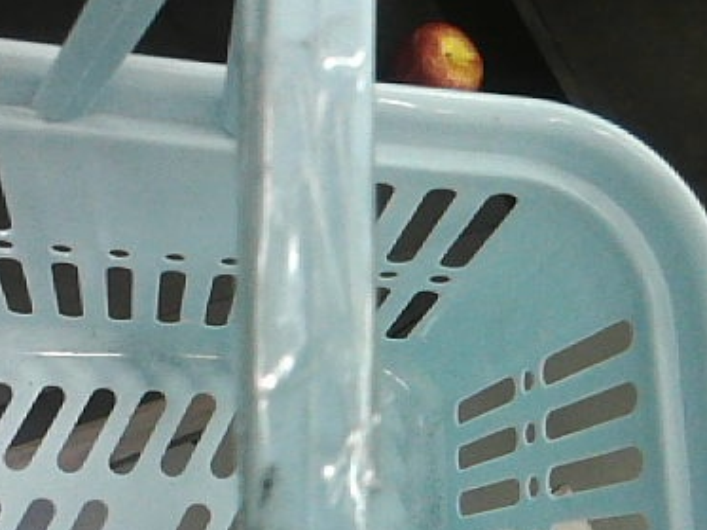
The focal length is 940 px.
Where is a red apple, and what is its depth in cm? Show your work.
Position in the image: (436, 55)
Edges: (399, 52), (481, 58)
Size in the image = √((481 − 399)² + (58 − 52)²) = 82 px
True size ≈ 6.7 cm
Depth = focal length × true size ÷ size in the image = 940 × 6.7 ÷ 82 = 76.8 cm
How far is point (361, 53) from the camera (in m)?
0.10
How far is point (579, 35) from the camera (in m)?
0.95
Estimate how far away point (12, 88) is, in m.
0.21
